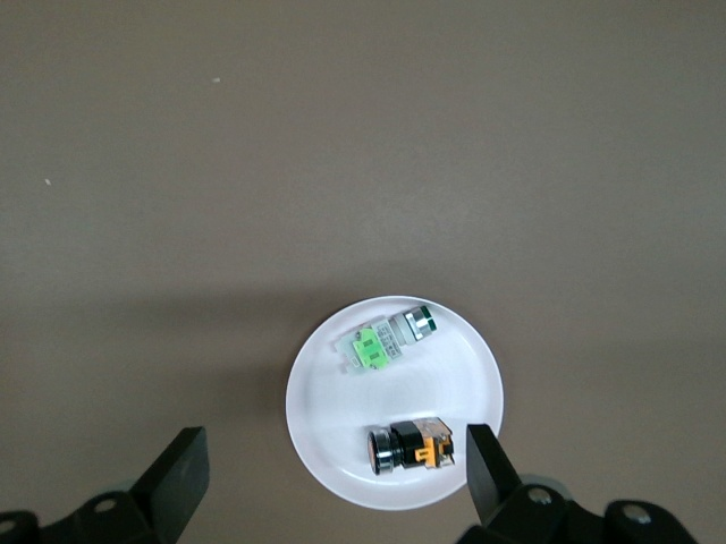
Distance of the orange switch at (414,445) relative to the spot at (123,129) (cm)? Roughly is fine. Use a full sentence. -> The orange switch at (414,445) lies at a distance from the spot at (123,129) of about 36 cm.
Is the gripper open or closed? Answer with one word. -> Open
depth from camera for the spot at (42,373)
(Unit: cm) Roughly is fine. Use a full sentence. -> The camera sees the spot at (42,373) at a depth of 38 cm.
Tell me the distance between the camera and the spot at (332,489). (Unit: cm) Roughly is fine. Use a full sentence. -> Along the camera's viewing axis, the spot at (332,489) is 37 cm out.
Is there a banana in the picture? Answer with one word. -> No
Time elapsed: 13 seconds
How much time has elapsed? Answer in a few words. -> 13 seconds
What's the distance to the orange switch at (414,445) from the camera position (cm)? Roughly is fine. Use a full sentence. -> By my estimate, the orange switch at (414,445) is 35 cm from the camera.
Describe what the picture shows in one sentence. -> Two small electrical-looking parts, one with green and one with orange, lie on a round white plate on a plain brownish-grey surface, with black gripper fingers at the bottom edge.
